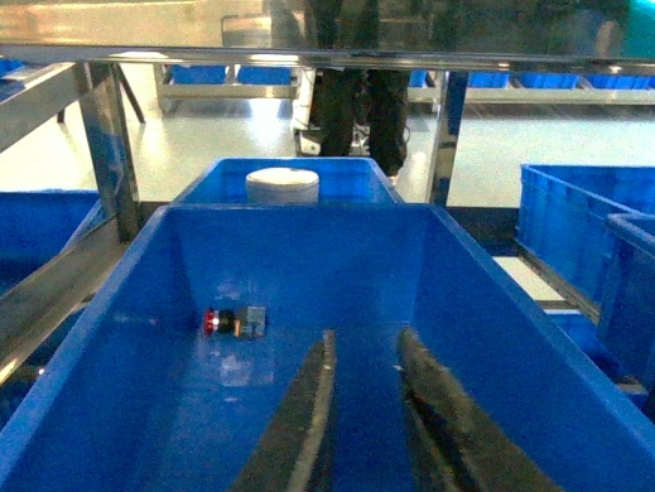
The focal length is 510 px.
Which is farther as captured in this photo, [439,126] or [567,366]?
[439,126]

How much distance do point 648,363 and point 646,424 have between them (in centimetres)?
35.6

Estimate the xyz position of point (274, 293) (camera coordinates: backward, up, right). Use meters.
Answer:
(-0.678, -0.063, -0.071)

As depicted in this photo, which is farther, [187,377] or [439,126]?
[439,126]

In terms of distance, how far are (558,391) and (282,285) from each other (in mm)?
394

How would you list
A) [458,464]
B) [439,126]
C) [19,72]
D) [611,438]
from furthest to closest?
[439,126], [19,72], [611,438], [458,464]

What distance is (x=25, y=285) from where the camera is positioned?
28.00 inches

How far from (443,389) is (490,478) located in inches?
0.68

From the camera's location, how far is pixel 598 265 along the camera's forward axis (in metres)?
0.800

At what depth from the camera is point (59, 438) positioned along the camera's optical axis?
0.299 meters

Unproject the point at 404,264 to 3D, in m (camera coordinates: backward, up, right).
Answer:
(-0.675, -0.024, 0.100)

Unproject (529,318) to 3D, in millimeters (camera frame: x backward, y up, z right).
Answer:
(-393, -56, 154)

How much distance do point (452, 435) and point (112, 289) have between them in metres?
0.398

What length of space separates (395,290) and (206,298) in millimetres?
252

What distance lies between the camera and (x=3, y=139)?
26.69 inches

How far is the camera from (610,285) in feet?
2.192

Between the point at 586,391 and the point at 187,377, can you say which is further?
the point at 187,377

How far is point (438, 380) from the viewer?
0.272ft

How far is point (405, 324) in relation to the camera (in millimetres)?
696

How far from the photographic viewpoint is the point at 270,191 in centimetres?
94.6

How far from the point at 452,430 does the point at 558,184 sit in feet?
3.105

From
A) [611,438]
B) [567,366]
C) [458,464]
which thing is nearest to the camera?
[458,464]

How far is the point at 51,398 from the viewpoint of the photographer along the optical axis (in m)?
0.292
